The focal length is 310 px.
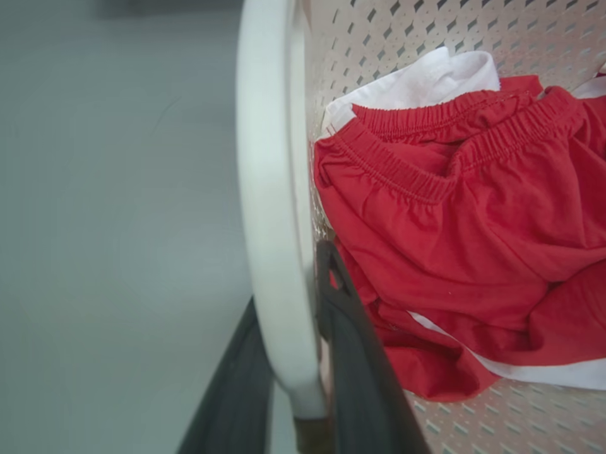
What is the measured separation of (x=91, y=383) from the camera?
0.209 metres

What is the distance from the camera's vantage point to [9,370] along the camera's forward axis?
20.6 cm

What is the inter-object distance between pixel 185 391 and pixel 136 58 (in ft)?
0.835

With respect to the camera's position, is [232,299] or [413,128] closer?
[413,128]

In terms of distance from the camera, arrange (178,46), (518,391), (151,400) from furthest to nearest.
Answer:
(178,46)
(151,400)
(518,391)

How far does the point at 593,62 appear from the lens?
0.192 metres

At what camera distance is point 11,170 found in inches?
8.75

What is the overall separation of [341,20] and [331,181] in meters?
0.081

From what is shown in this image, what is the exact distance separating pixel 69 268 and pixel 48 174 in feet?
0.236

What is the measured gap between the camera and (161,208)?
0.226 metres

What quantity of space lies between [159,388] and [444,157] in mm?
242

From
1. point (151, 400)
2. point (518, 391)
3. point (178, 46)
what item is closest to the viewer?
point (518, 391)

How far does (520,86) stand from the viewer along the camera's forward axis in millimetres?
193

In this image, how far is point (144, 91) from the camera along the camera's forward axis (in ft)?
0.771

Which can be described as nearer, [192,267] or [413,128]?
[413,128]

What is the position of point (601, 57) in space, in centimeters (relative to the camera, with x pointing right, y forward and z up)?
(19.0, 18.8, 10.8)

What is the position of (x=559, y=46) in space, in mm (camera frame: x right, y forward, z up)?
(159, 186, 112)

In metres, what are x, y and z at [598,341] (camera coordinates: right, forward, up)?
(0.170, 0.166, -0.066)

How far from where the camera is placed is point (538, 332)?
173mm

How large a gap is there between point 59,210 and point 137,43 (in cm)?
14.1

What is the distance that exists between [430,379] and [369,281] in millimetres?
60

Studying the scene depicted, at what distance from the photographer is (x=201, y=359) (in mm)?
216

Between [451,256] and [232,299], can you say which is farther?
[232,299]
